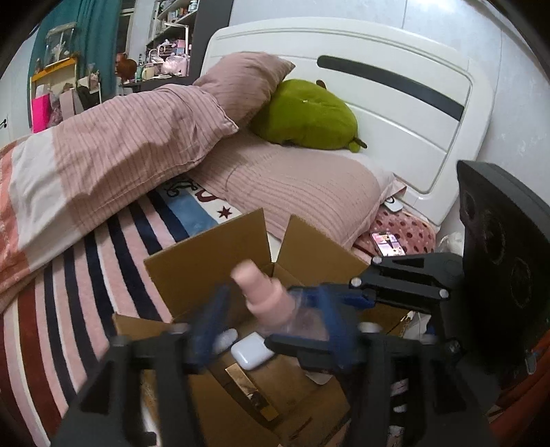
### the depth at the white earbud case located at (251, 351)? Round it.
About 0.24 meters.

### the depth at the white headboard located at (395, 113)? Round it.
About 0.49 meters.

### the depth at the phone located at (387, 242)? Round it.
About 0.43 meters.

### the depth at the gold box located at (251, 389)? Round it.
About 0.20 meters.

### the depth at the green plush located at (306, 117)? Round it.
About 0.51 meters.

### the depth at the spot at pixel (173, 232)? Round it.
About 0.40 meters.

